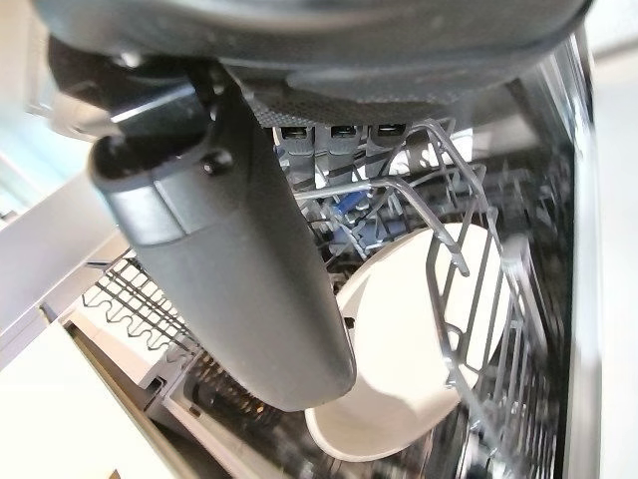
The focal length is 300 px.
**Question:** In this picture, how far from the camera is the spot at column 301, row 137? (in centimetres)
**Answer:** 10.1 centimetres.

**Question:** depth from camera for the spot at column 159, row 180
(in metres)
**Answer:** 0.053 metres.

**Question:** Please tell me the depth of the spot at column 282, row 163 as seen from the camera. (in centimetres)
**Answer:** 11.0 centimetres.

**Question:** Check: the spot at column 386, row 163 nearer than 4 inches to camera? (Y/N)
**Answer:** N.

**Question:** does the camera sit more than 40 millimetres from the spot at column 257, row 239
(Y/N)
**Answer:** Y.

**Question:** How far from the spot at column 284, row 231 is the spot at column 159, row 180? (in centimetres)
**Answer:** 2.6 centimetres.

